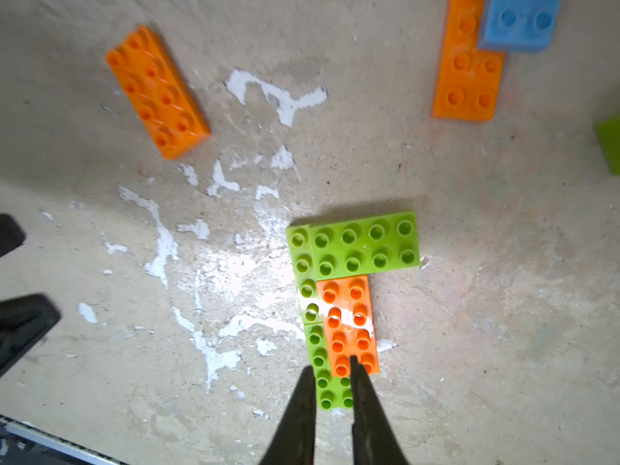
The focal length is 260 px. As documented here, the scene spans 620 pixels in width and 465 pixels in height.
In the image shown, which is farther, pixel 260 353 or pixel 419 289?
pixel 260 353

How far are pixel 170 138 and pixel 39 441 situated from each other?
0.292 meters

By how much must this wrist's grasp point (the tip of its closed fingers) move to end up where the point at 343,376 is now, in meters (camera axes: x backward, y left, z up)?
(-0.075, -0.014, -0.037)

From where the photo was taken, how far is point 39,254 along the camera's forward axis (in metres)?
0.214

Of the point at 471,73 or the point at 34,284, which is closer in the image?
the point at 471,73

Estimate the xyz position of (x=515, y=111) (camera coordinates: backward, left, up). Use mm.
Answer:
(-142, -119, 66)

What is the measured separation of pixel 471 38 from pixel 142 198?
22.1 centimetres

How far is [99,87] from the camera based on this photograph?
0.590 ft

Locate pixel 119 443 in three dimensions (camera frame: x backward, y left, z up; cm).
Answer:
(-24.3, 16.5, -17.2)

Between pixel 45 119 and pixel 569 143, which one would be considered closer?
pixel 569 143

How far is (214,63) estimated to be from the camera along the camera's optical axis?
16.5 centimetres

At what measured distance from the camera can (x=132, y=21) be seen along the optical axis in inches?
6.62

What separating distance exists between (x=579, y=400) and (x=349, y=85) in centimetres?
25.4

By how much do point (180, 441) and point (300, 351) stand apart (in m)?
0.137

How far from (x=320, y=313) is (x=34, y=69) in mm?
237

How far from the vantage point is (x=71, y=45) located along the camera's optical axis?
0.582ft

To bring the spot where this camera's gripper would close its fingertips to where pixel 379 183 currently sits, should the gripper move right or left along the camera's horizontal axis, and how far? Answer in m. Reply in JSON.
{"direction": "right", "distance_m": 0.036}

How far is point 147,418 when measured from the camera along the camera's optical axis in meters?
0.232

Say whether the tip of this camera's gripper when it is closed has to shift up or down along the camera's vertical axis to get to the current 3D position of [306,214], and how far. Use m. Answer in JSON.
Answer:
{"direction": "up", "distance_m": 0.062}

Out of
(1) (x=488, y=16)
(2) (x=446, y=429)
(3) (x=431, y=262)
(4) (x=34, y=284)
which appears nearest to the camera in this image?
(1) (x=488, y=16)

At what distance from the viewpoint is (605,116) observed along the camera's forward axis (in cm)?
13.4

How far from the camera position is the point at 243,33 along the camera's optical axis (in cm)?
15.8

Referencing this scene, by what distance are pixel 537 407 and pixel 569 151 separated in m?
0.166

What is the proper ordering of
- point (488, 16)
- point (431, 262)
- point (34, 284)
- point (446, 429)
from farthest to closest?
point (34, 284), point (446, 429), point (431, 262), point (488, 16)

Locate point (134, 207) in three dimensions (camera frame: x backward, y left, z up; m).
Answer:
(-0.193, 0.121, 0.016)

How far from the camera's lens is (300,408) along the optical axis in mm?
74

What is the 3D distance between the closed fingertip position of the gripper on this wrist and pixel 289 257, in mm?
96
